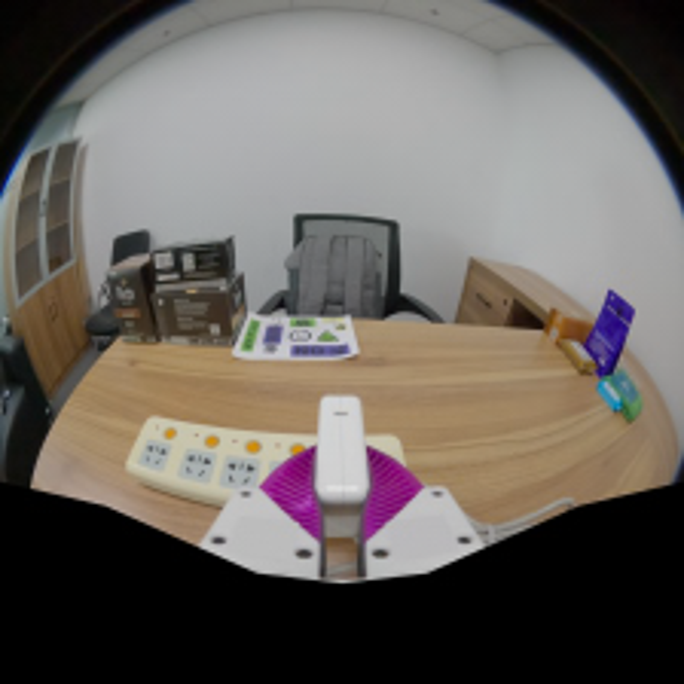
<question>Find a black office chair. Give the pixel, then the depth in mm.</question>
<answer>(392, 254), 983 mm</answer>
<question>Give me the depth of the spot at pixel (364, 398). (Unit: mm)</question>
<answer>332 mm</answer>
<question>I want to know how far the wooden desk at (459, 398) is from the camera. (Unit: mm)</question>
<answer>338 mm</answer>
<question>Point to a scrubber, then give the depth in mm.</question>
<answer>not found</answer>
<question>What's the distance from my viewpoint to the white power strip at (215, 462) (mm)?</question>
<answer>197 mm</answer>
